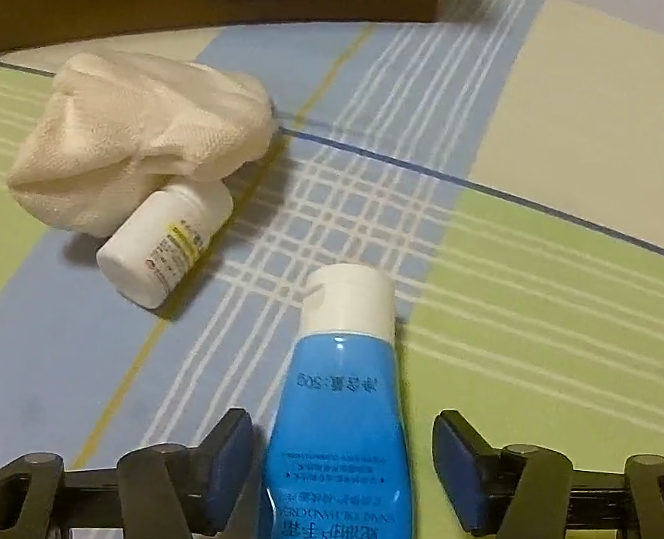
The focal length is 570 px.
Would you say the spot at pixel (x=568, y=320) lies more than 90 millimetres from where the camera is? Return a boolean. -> True
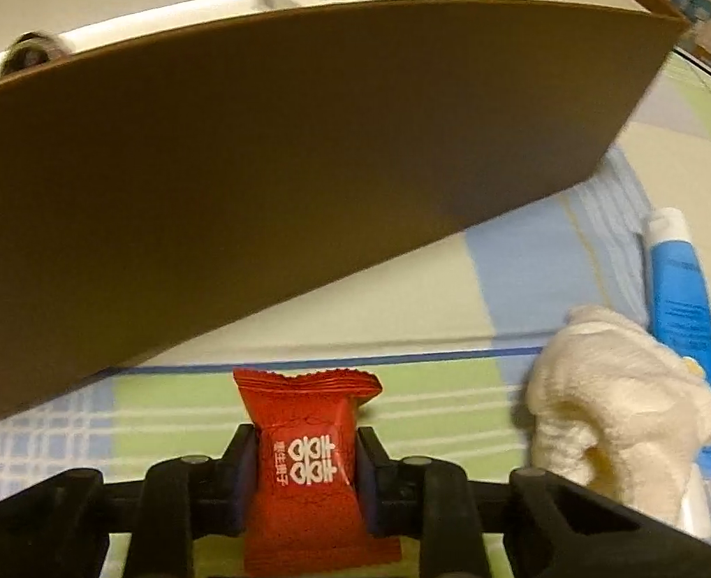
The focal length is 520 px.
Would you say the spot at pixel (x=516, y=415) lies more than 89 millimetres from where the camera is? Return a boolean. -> True
